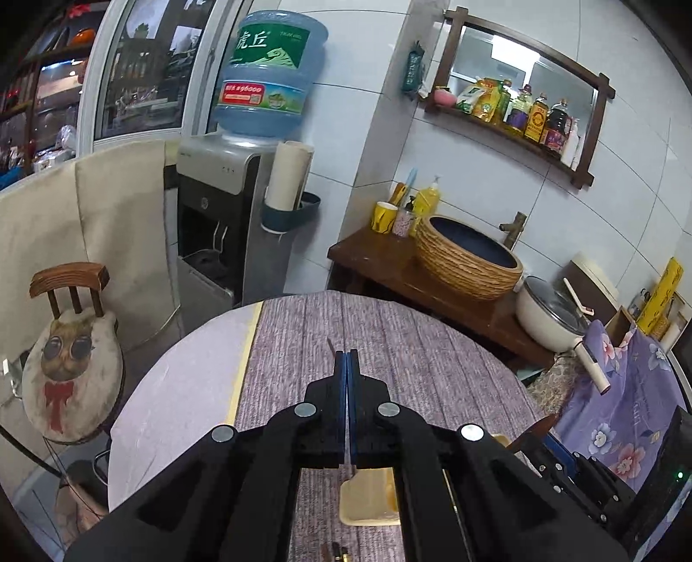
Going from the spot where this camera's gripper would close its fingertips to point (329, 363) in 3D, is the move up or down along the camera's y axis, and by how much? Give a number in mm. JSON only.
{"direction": "down", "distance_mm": 87}

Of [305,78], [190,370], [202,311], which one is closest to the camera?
[190,370]

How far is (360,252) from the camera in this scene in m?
0.807

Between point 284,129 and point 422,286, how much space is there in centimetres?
59.4

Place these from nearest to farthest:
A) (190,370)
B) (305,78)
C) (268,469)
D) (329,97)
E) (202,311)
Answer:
(268,469) → (190,370) → (305,78) → (329,97) → (202,311)

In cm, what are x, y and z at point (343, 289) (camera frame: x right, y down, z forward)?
(-1.2, -0.1, 91.1)

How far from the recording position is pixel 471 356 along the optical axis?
536 mm

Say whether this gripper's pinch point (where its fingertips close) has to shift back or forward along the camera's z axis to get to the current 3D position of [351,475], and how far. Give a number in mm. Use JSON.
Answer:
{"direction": "forward", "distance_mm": 149}

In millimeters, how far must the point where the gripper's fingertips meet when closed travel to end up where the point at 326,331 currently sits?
360

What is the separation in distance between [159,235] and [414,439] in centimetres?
92.6

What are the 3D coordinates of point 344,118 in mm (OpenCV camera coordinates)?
(-7, -494, 651)

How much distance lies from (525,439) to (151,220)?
0.963 m

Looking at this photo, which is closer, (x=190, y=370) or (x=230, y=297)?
(x=190, y=370)

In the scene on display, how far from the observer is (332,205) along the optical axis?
79.2 centimetres

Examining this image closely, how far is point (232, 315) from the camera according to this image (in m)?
0.450

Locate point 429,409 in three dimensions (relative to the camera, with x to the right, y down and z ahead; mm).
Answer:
(137, 197, 394)

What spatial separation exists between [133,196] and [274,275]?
0.554m

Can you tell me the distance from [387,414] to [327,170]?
789 millimetres

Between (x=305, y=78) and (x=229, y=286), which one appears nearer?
(x=305, y=78)

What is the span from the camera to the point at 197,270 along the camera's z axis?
771mm

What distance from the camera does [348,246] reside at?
0.818 metres

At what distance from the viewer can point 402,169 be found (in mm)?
1009

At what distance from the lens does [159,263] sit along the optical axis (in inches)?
29.27

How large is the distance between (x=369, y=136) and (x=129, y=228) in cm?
76.0

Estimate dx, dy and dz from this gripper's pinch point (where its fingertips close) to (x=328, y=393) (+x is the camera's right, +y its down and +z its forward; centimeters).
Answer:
(-0.6, 0.0, -4.6)

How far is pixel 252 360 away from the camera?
1.271ft
